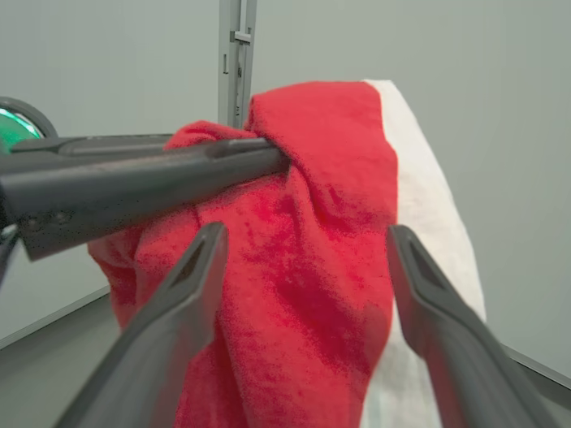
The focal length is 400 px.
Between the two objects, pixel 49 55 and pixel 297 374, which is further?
pixel 49 55

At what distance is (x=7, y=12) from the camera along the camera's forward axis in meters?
0.494

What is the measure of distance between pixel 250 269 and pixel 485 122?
63.0 cm

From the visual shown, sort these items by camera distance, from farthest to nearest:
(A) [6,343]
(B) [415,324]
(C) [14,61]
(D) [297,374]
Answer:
(A) [6,343]
(C) [14,61]
(D) [297,374]
(B) [415,324]

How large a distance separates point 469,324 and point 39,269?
2.265ft

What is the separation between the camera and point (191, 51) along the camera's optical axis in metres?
0.731

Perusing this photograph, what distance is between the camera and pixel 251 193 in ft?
0.498

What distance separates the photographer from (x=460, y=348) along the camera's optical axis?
71 mm

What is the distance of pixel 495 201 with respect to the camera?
0.673 m

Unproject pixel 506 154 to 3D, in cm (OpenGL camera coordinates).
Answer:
(35.5, 9.6, -64.0)

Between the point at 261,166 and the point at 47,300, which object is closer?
the point at 261,166

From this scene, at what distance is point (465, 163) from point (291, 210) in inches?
24.60

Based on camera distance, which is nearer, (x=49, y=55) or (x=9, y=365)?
(x=49, y=55)

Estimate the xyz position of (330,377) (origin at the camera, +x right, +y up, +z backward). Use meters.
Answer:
(0.014, -0.051, -0.122)

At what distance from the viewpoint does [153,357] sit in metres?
0.072

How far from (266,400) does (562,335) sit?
74.9 centimetres

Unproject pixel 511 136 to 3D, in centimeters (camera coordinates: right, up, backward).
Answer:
(35.6, 12.2, -62.7)

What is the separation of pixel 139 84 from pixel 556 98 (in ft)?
2.105

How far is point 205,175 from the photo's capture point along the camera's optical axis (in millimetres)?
142

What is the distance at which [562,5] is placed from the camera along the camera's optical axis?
0.532 m

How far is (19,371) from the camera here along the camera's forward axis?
69.6cm

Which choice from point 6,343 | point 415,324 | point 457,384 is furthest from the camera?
point 6,343

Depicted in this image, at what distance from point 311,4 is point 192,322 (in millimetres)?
794
